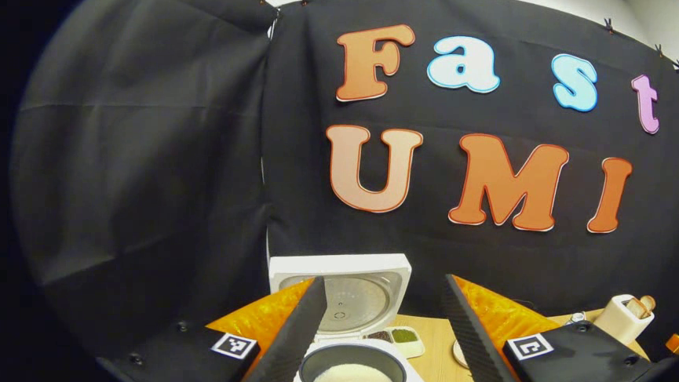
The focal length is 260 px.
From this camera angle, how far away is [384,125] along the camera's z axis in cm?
77.0

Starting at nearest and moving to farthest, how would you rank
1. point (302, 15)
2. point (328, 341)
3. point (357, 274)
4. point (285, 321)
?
1. point (285, 321)
2. point (357, 274)
3. point (328, 341)
4. point (302, 15)

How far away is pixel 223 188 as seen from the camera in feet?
2.688

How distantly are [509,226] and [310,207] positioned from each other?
0.726 metres

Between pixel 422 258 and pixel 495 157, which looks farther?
pixel 422 258

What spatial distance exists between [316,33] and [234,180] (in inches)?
28.12

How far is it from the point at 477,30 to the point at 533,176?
58.8cm

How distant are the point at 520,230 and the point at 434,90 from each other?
0.585m

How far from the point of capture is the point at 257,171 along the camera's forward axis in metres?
0.968

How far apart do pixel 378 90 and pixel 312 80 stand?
0.277 m

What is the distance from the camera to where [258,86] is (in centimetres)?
89.4

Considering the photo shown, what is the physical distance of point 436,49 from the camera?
65.2 centimetres

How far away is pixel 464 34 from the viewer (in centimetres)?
60.1

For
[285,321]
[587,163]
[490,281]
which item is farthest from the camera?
[490,281]

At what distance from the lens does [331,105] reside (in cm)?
83.6

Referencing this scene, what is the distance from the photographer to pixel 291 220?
1010 mm

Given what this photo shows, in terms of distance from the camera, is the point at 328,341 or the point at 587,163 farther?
the point at 587,163

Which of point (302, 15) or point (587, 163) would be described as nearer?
point (587, 163)

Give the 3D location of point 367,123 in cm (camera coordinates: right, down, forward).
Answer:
(8.8, -25.1, 79.3)

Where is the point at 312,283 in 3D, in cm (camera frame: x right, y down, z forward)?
(-1.9, 6.5, 14.7)

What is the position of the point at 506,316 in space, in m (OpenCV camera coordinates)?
(0.071, 0.067, 0.081)

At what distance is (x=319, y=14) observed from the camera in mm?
789

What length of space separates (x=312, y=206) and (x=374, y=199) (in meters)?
0.272
